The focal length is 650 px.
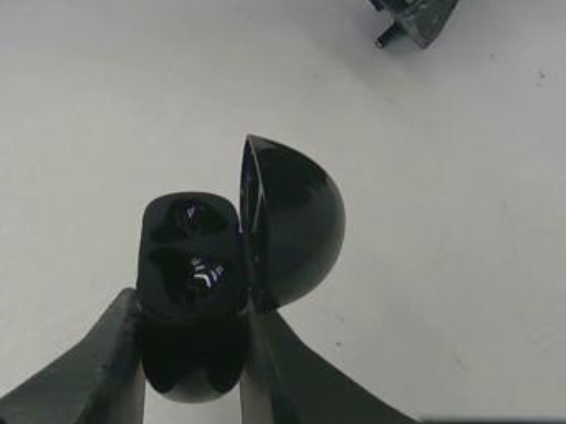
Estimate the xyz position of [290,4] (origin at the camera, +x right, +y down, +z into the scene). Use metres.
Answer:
(0.003, -0.124, 0.392)

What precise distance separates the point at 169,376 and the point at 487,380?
0.186m

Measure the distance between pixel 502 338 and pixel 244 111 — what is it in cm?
16.8

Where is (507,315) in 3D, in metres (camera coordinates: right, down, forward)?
(0.097, 0.045, 0.293)

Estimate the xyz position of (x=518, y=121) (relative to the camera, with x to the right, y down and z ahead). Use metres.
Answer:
(0.120, -0.046, 0.351)

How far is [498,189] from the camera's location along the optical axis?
12.92 inches

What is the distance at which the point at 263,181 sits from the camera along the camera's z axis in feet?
0.416

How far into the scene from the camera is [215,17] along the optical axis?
0.384 meters

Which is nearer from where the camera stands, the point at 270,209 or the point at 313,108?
the point at 270,209

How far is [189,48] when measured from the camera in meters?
0.370

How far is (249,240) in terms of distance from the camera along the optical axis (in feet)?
0.447

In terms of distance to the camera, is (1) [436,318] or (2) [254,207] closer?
(2) [254,207]

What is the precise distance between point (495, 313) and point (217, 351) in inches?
7.72

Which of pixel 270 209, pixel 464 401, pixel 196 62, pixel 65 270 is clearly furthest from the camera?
pixel 196 62

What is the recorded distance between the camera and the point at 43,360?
26.9 centimetres

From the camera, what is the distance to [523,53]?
0.377 meters

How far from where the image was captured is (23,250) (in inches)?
11.68

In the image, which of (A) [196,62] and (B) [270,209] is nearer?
(B) [270,209]

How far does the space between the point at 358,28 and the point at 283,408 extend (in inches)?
13.00

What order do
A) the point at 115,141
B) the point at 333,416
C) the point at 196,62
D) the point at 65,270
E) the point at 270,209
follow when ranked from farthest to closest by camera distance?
the point at 196,62 → the point at 115,141 → the point at 65,270 → the point at 270,209 → the point at 333,416

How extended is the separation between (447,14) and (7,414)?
0.330 meters

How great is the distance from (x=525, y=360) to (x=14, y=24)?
0.332m

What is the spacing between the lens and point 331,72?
1.197 feet
